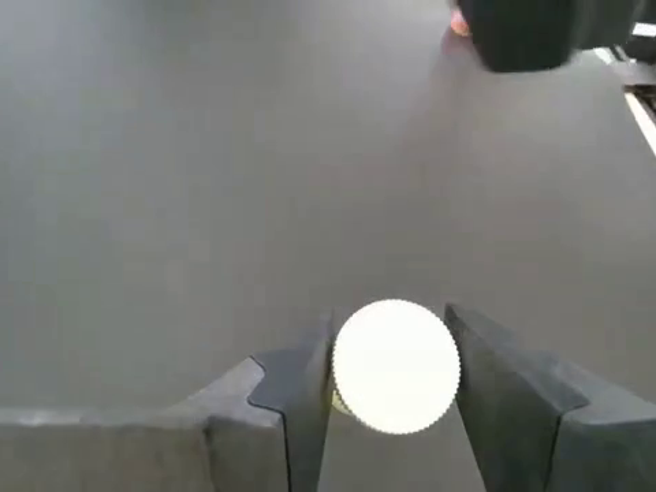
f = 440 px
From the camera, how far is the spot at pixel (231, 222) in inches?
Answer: About 8.2 inches.
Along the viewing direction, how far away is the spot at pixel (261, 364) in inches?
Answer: About 2.9 inches.
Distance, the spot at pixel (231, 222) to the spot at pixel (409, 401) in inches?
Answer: About 5.6 inches.
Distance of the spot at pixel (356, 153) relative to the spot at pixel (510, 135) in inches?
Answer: About 4.0 inches.
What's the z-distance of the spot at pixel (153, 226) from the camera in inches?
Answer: About 7.9 inches.
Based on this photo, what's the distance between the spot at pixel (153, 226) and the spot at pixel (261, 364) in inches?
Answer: About 5.8 inches.
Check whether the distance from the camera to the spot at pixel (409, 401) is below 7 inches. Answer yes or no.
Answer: Yes.
